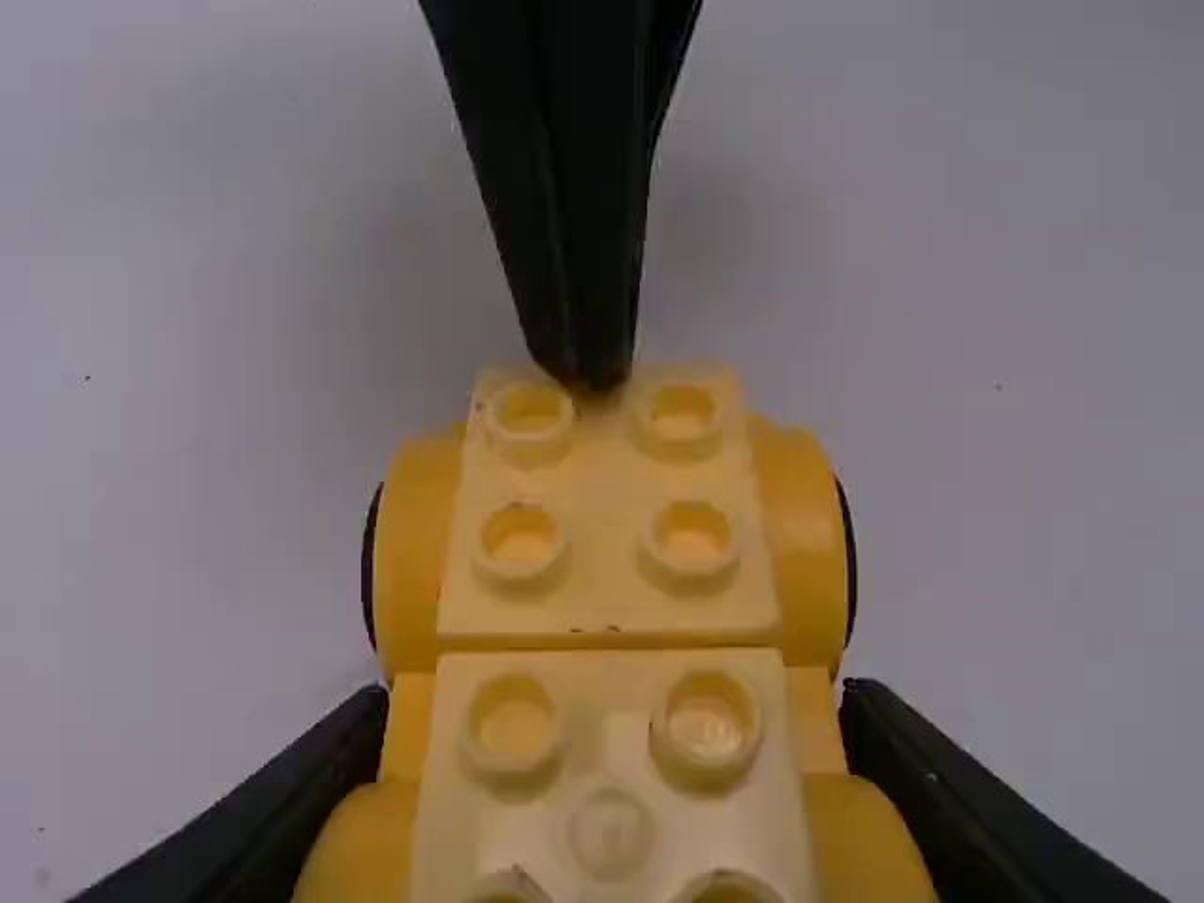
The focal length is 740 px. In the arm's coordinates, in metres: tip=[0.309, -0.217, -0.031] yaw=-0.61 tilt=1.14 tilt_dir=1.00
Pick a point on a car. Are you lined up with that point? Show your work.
Car: at (610, 563)
Where the gripper would land, going straight down: (621, 725)
Offset right in the image ≈ 0.001 m
Offset up in the image ≈ 0.004 m
Image right, in the arm's axes = (cos(yaw), sin(yaw)) = (cos(-0.61), sin(-0.61)) = (0.820, -0.573)
Image up, in the arm's axes = (-sin(yaw), cos(yaw)) = (0.573, 0.820)
Move = offset right * image right + offset up * image up = 0.001 * (0.820, -0.573) + 0.004 * (0.573, 0.820) = (0.003, 0.003) m
Target = tip + move = (0.309, -0.217) + (0.003, 0.003) = (0.312, -0.214) m
Length of the move = sqrt(0.003^2 + 0.003^2) = 0.004 m
Lined up (within 0.02 m)? 0.004 < 0.02, so yes
